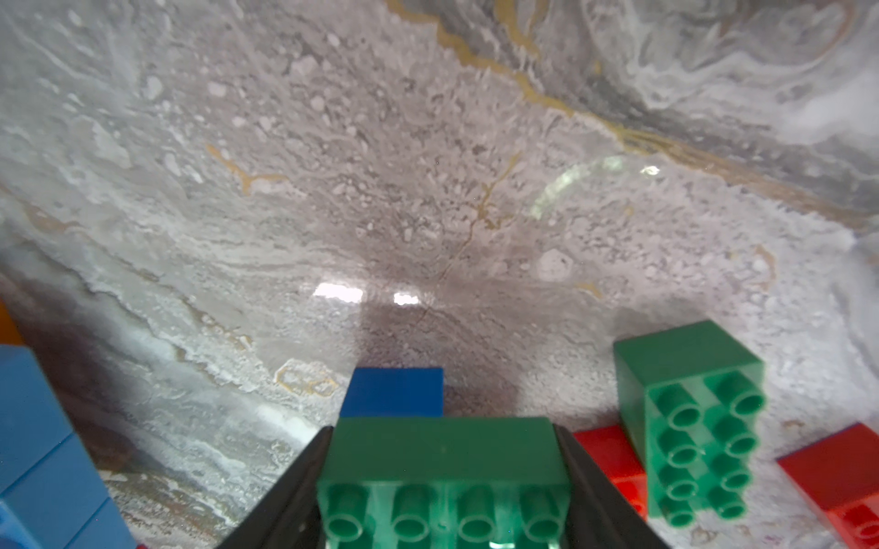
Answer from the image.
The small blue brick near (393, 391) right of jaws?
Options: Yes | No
No
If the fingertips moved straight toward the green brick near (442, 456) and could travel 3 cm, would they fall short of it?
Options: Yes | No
No
